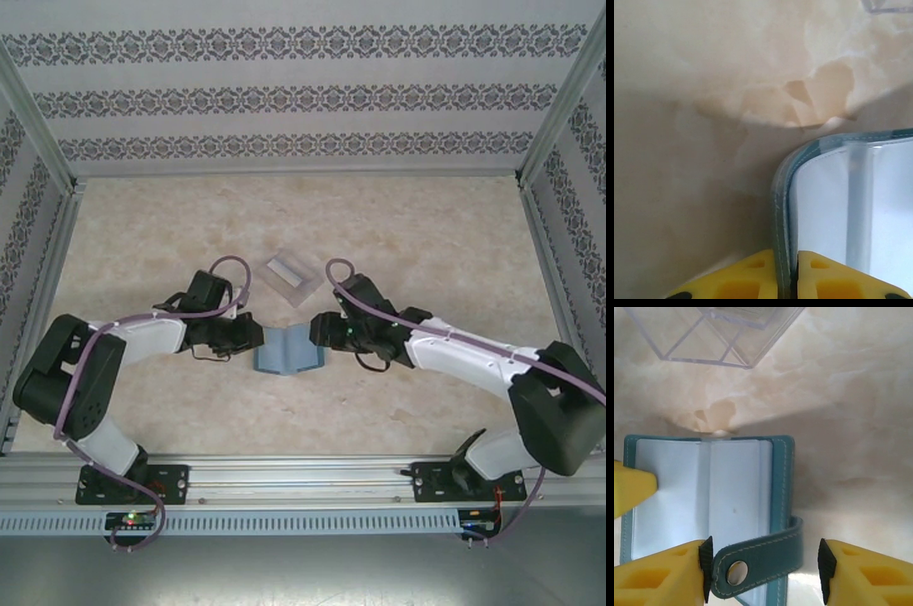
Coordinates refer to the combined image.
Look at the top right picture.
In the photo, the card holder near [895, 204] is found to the right of the gripper.
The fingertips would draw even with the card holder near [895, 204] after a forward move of 4.1 cm.
